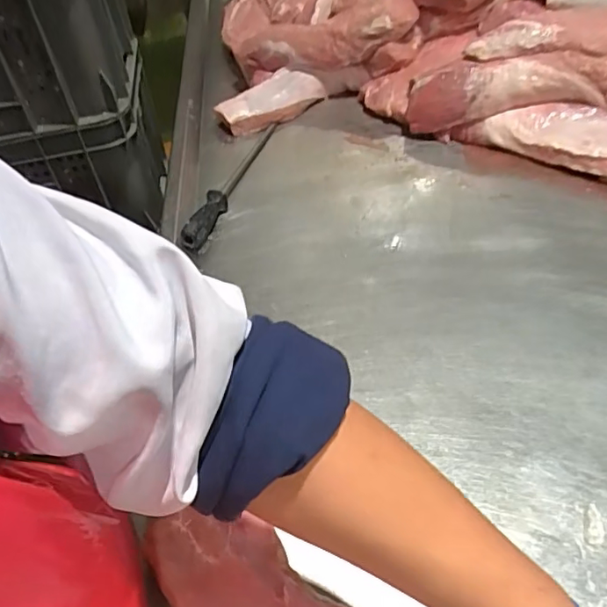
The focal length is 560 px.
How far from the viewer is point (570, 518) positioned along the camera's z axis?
54.3cm

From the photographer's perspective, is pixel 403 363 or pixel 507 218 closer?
pixel 403 363

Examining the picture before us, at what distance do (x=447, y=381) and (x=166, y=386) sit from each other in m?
0.48

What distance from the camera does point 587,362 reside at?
674mm

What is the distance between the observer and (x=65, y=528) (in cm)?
28.3

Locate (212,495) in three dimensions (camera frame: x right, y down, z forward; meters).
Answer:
(-0.051, 0.105, 0.289)

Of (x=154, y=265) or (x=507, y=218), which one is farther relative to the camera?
(x=507, y=218)

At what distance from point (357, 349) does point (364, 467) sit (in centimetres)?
42.0

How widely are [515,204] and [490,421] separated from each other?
1.335ft

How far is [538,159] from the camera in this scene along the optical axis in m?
0.97

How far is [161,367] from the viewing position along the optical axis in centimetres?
24.6

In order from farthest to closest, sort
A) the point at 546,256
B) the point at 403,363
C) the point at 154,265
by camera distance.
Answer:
1. the point at 546,256
2. the point at 403,363
3. the point at 154,265

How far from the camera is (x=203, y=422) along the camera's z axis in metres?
0.27

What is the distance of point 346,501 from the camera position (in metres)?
0.29

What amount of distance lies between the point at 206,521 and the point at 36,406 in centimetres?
31.4

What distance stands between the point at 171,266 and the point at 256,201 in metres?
0.69

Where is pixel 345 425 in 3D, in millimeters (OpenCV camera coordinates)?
(20, 66, 295)

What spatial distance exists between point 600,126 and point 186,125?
0.74m

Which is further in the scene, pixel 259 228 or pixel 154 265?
pixel 259 228

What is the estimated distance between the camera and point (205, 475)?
0.28 metres

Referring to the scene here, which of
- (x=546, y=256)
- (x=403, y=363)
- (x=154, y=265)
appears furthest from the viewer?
(x=546, y=256)

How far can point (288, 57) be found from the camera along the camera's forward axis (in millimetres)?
1161

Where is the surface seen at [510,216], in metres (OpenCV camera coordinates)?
(0.297, -0.122, 0.881)
